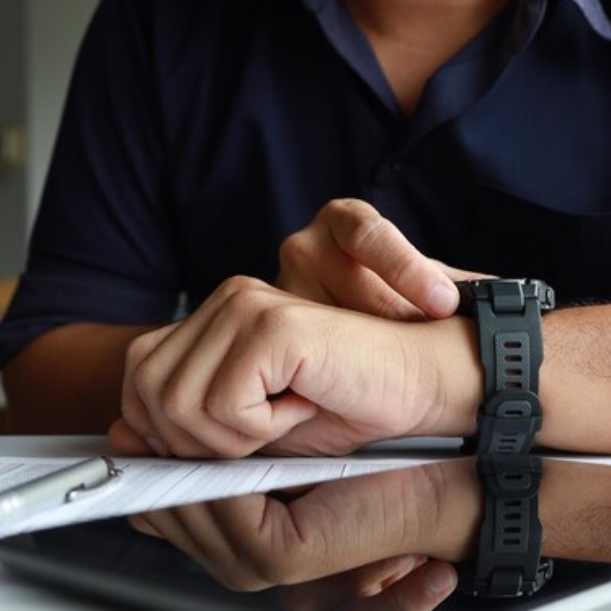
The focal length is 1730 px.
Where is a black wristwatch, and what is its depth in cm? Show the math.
Location: (508, 358)
Opposite edges: (507, 278), (510, 453)
Apparent size = √((510 − 507)² + (453 − 278)²) = 175 px
True size ≈ 6.3 cm
Depth = focal length × true size / apparent size = 1730 × 6.3 / 175 = 62.3 cm
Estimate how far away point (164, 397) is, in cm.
60.5
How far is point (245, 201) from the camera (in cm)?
88.7
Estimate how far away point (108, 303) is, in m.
0.868
